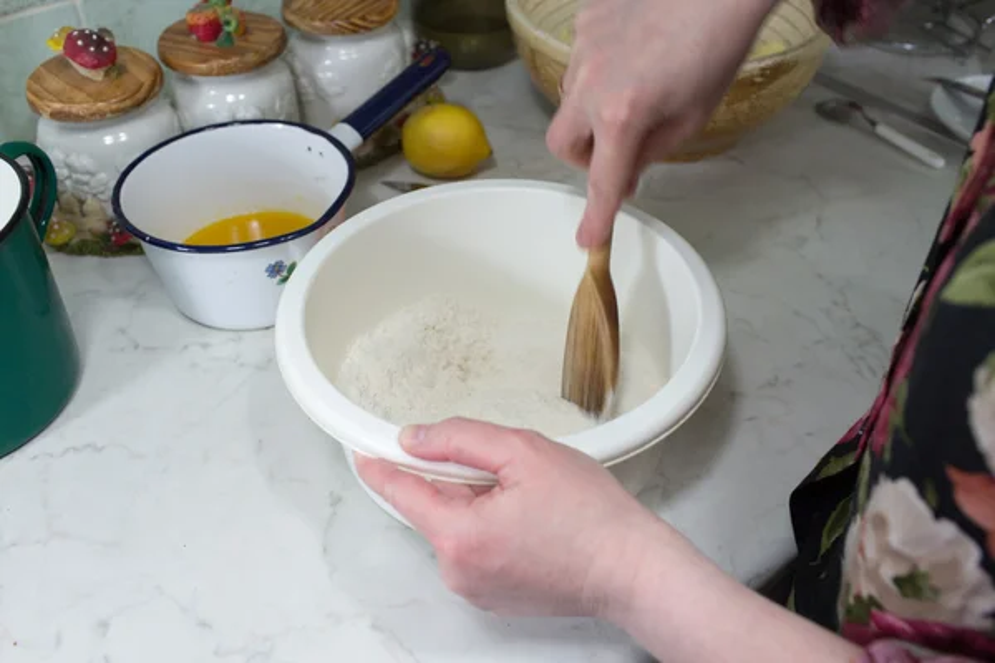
Operator: Find the depth of the white enamel saucepan located at <249, 186>. Spell it out.
Robot: thirty-eight inches
Operator: How much depth separates the white ceramic bowl located at <475, 261> from the spot at pixel <458, 60>? Spell it out.
Robot: ten inches
Operator: i need the depth for the spot at pixel <95, 360>
Spell it out.
Robot: thirty-five inches
Operator: How far back from the lens is the spot at pixel <286, 461>? Spell it out.
Robot: thirty-three inches
Operator: How far is the spot at pixel <768, 501> from where the picture was taken? Spell it out.
Robot: thirty-two inches
Operator: How far apart are the white enamel saucepan located at <249, 186> and the white ceramic bowl located at <475, 261> in real space, point to point? Spell it out.
Robot: seven inches
